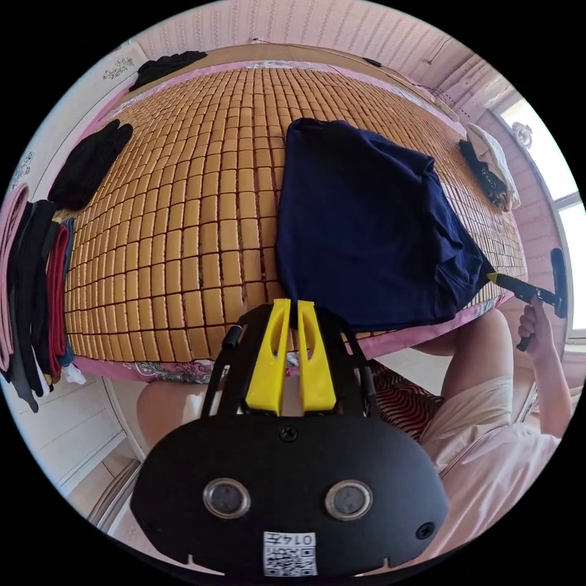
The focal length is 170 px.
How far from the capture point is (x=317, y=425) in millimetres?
48

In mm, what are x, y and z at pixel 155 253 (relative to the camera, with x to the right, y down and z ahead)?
(-187, -61, 182)

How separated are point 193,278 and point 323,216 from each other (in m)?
0.178

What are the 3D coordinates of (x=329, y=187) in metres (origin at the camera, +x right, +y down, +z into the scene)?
(0.047, -0.156, 0.208)

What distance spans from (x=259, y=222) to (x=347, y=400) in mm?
206

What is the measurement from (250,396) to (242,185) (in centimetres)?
24.3

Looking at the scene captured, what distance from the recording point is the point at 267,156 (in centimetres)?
20.4

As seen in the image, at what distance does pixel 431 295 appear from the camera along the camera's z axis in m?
0.223

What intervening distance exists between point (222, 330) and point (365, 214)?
24.2 centimetres

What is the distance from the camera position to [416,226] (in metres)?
0.226

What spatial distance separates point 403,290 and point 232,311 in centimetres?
22.9

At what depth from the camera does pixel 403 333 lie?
248mm

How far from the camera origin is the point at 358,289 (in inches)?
8.19

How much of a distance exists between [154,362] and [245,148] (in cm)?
34.3

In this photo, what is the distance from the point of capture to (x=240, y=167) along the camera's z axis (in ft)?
0.650

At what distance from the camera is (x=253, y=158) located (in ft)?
0.659

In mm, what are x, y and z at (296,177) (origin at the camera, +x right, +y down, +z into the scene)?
(1, -168, 203)

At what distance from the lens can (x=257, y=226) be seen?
0.200 meters
